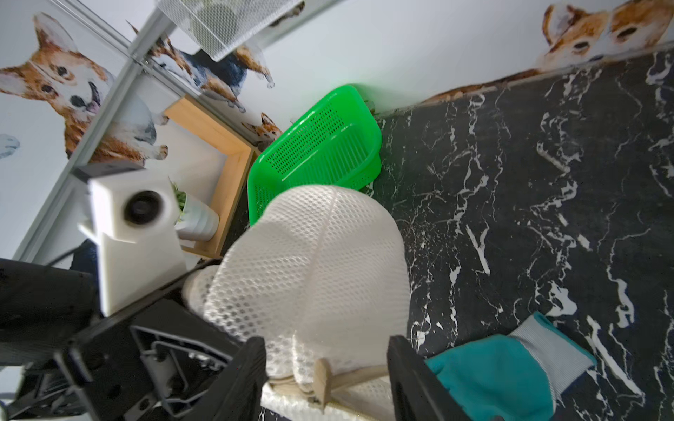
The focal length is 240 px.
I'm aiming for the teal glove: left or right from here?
My answer: right.
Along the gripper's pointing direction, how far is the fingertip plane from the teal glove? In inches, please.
4.9 inches in the pointing direction.
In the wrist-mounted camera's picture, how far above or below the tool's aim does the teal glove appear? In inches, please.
Go 8.9 inches down.
